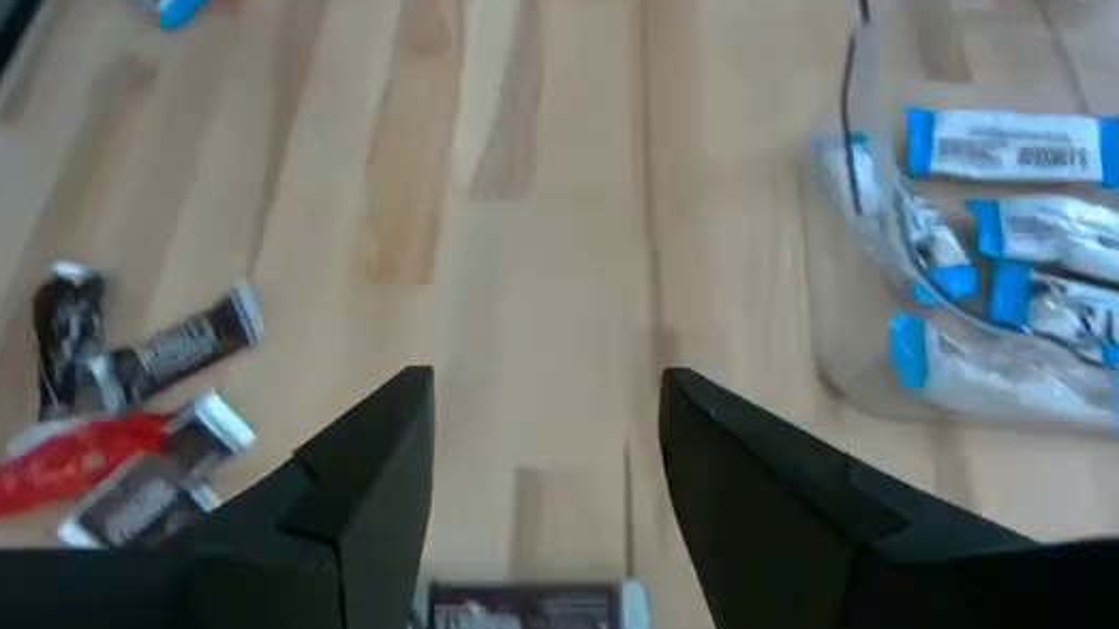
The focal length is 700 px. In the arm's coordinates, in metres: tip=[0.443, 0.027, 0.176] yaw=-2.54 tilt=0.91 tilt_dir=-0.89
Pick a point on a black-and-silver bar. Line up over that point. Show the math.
Black-and-silver bar: at (525, 621)
Spot straight below the gripper: (577, 578)
Error right in the image ~ -0.018 m
Error up in the image ~ -0.014 m
Image right, in the arm's axes = (cos(yaw), sin(yaw)) = (cos(-2.54), sin(-2.54)) = (-0.824, -0.566)
Image up, in the arm's axes = (-sin(yaw), cos(yaw)) = (0.566, -0.824)
Move = error right * image right + error up * image up = -0.018 * (-0.824, -0.566) + (-0.014) * (0.566, -0.824) = (0.007, 0.022) m
New position = tip + move = (0.443, 0.027) + (0.007, 0.022) = (0.450, 0.049) m
Length of the move = sqrt(0.007**2 + 0.022**2) = 0.023 m
Lined up to begin with (within 0.02 m)? 0.023 >= 0.02, so no
